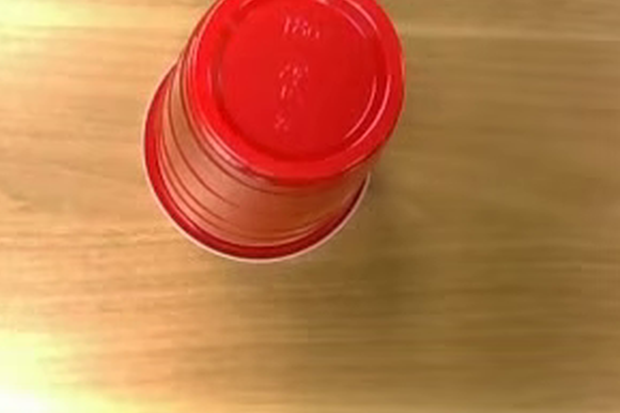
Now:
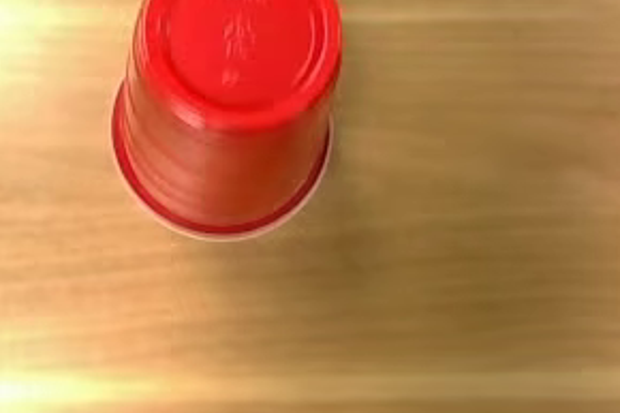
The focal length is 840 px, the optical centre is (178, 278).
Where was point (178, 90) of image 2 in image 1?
[227, 134]
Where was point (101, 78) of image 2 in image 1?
[134, 84]
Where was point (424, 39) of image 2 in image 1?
[475, 58]
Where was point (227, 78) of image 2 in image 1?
[280, 123]
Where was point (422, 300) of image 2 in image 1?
[456, 333]
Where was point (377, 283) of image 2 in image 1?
[411, 313]
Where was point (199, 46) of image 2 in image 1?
[252, 87]
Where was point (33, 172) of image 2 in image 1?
[59, 182]
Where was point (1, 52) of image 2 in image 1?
[30, 53]
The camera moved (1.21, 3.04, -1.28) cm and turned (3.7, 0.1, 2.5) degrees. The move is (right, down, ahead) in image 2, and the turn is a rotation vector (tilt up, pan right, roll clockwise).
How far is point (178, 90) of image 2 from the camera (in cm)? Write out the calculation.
Same point in image 1: (227, 134)
Lens distortion: small
Without the rotation = (227, 134) rotated by (-3.7, -0.1, -2.5) degrees = (220, 187)
Disparity in y = 187 - 90 = 97 px
Pixels from centre = 187 - 278 = -91 px
Depth = (focal length * move down - pixels from centre * move ahead) / disparity = (840 * 3.04 - (-91) * (-1.28)) / 97 = (2553.6 - 116.48) / 97 = 2437.12 / 97 = 25.1 cm
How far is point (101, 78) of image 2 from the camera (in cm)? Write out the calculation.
Same point in image 1: (134, 84)
Lens distortion: small
Without the rotation = (134, 84) rotated by (-3.7, -0.1, -2.5) degrees = (126, 142)
Disparity in y = 142 - 78 = 64 px
Pixels from centre = 142 - 278 = -136 px
Depth = (focal length * move down - pixels from centre * move ahead) / disparity = (840 * 3.04 - (-136) * (-1.28)) / 64 = (2553.6 - 174.08) / 64 = 2379.52 / 64 = 37.2 cm
